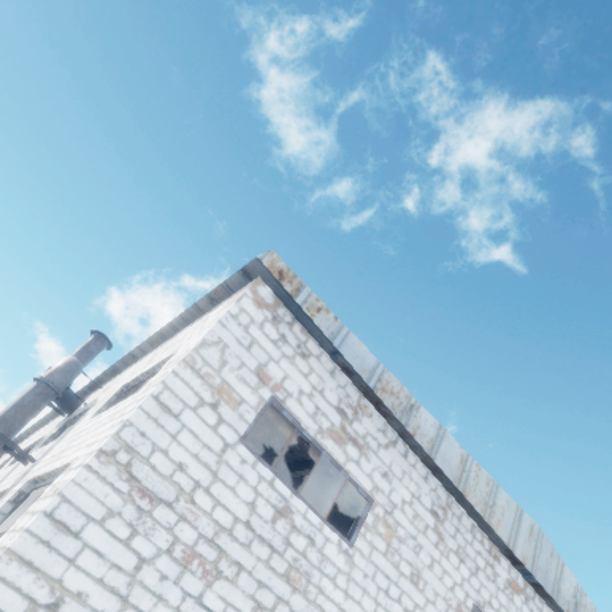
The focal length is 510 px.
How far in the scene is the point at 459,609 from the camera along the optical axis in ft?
30.8

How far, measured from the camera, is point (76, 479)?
619 centimetres

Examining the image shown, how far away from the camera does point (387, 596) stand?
8.41m

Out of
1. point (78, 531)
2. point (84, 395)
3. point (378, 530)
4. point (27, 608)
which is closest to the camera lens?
point (27, 608)

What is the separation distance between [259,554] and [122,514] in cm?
217

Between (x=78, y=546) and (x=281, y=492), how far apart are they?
308 centimetres

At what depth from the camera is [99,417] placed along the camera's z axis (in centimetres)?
927

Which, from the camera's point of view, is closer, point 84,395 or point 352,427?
point 352,427

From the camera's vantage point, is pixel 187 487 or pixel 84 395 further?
pixel 84 395

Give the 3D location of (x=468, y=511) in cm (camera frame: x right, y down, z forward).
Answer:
(361, 462, 1050)

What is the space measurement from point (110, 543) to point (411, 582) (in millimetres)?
5739

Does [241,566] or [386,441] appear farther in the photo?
[386,441]

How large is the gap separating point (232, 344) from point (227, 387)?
741 millimetres

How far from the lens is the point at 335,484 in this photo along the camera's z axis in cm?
1333

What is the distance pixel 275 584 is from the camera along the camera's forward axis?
722cm

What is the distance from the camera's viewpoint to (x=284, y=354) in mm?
8961

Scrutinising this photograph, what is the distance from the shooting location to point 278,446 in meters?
13.2

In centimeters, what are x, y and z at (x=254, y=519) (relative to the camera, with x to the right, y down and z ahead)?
(-80, 333, 742)

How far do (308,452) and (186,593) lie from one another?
6576mm

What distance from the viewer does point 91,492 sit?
20.4 ft

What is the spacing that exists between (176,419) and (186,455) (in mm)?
545

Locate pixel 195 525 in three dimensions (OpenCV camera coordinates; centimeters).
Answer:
(-156, 315, 685)

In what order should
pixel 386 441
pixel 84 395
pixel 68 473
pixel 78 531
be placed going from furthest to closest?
pixel 84 395, pixel 386 441, pixel 68 473, pixel 78 531
